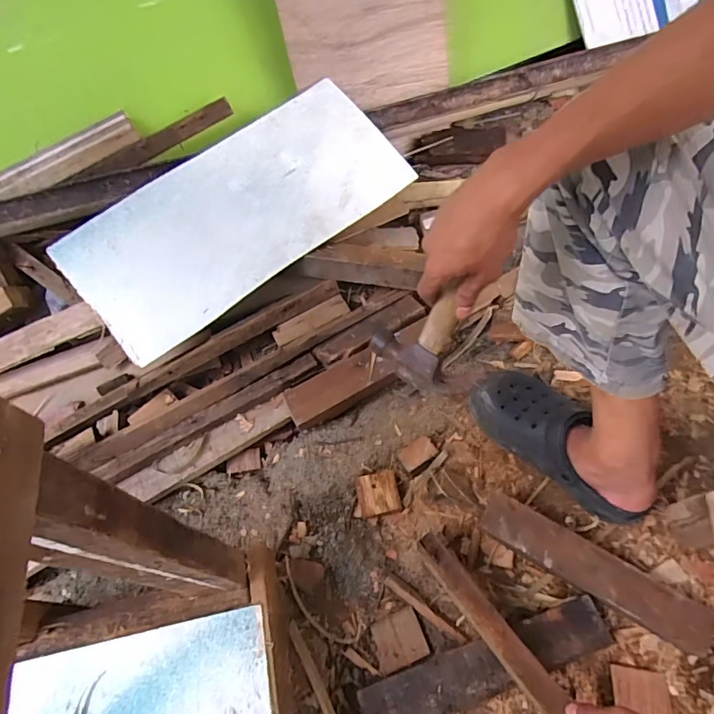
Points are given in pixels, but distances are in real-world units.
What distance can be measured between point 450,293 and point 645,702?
0.543 m

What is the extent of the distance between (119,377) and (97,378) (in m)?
0.041

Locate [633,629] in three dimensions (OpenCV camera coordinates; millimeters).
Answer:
(351, 346, 590)

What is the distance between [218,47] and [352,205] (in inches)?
21.42

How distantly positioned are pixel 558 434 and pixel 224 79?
1.058 m

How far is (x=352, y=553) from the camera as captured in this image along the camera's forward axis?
69.0 cm

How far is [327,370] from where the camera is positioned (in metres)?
0.785

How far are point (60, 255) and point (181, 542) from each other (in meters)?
0.597

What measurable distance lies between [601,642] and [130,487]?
0.681 m

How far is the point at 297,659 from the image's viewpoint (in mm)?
622

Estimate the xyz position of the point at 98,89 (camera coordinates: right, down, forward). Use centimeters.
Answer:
(-55.7, -57.7, 100.1)

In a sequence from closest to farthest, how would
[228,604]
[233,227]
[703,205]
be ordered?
[703,205] → [228,604] → [233,227]

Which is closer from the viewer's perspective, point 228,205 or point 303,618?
point 303,618

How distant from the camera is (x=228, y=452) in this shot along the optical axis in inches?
29.35

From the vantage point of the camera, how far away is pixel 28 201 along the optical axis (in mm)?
827

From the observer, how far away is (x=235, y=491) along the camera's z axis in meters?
0.741

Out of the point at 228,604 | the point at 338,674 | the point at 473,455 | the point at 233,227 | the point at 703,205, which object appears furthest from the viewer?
the point at 233,227

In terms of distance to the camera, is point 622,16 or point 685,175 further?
point 622,16

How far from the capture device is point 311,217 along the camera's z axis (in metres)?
0.821

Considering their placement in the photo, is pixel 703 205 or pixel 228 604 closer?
pixel 703 205

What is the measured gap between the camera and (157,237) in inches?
31.00

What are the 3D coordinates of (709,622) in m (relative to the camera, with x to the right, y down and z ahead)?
(0.422, 0.317, 0.555)

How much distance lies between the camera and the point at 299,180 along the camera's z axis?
84.4cm
